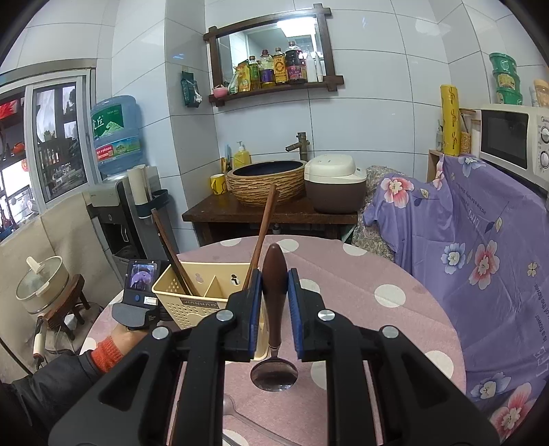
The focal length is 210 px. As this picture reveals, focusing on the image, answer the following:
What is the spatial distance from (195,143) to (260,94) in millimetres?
461

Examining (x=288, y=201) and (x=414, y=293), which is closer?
(x=414, y=293)

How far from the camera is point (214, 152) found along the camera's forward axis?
122.6cm

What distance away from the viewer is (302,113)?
1052 millimetres

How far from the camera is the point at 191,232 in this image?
108.8 cm

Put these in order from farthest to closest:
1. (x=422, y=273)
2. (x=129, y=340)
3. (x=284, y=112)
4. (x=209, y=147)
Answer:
1. (x=209, y=147)
2. (x=284, y=112)
3. (x=422, y=273)
4. (x=129, y=340)

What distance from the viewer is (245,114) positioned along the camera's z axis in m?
1.130

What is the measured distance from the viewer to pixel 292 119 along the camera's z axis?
108.3cm

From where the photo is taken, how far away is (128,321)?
9.07 inches

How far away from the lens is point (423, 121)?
866 mm

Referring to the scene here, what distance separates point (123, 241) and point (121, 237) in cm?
2.3

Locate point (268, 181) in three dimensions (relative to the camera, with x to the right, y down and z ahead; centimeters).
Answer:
(-2.1, -15.8, 82.5)

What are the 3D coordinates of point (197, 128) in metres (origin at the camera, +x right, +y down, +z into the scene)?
(-0.427, -0.519, 1.046)

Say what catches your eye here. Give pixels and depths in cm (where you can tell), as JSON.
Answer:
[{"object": "cream utensil caddy", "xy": [192, 300], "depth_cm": 23.2}, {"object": "water dispenser", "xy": [117, 206]}, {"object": "round table", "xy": [415, 320], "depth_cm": 29.6}, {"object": "rice cooker", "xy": [335, 187], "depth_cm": 69.1}, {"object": "metal bowl", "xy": [273, 374]}, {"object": "spoon", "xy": [275, 285], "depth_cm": 11.1}]

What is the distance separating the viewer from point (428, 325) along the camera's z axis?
0.275m

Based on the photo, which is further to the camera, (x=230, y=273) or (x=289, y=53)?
(x=289, y=53)

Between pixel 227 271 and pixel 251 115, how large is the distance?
1.087 m

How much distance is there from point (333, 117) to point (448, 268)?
3.065 ft
